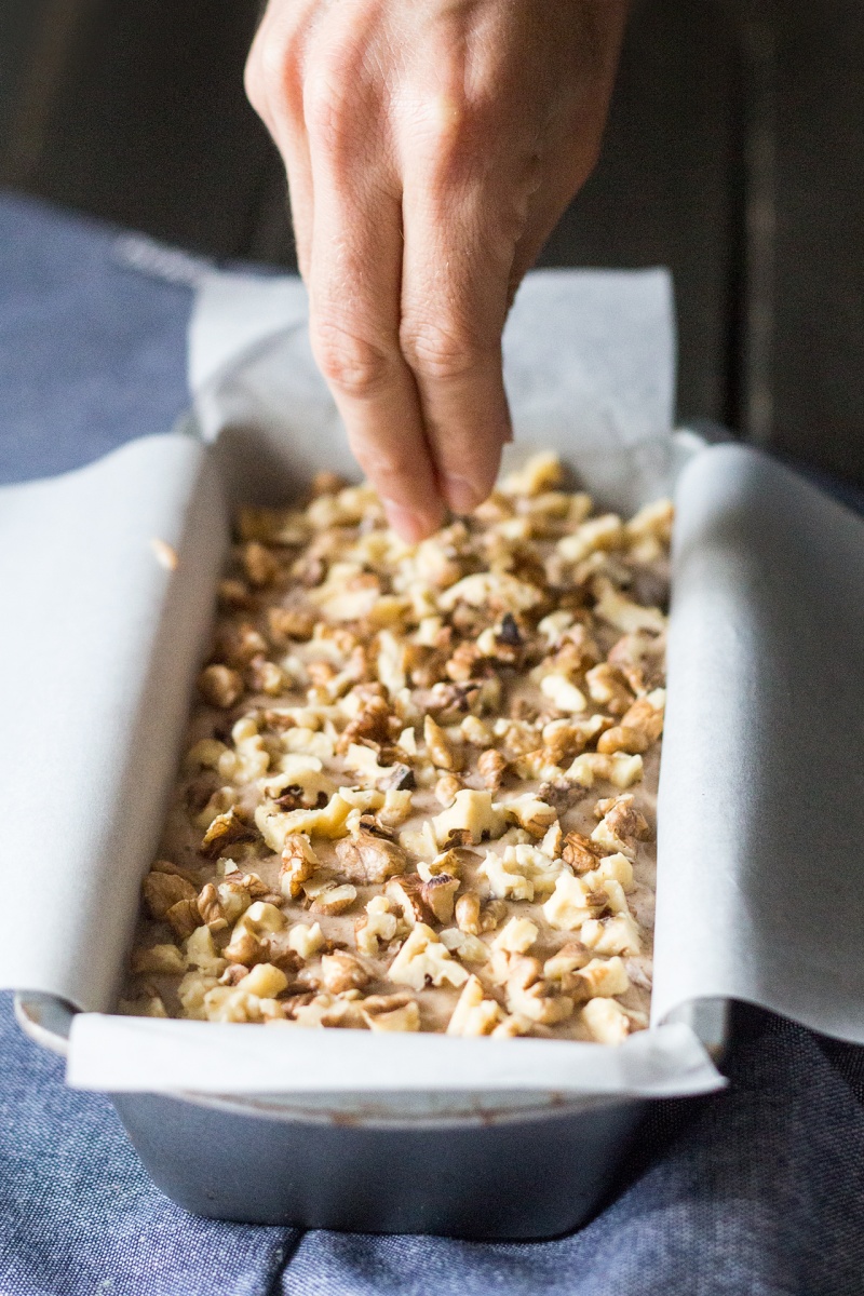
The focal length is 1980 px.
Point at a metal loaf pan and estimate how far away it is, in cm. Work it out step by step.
Pixel: (385, 1146)
Opposite edges: (138, 1152), (721, 1049)
Apparent size = sqrt((721 - 138)**2 + (1152 - 1049)**2) = 592 px
Physical size ~ 10.8 cm
Distance from the camera = focal length * physical size / apparent size = 1980 * 10.8 / 592 = 36.1 cm
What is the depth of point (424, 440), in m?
0.46
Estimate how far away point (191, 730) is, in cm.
45.6
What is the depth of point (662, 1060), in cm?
34.9
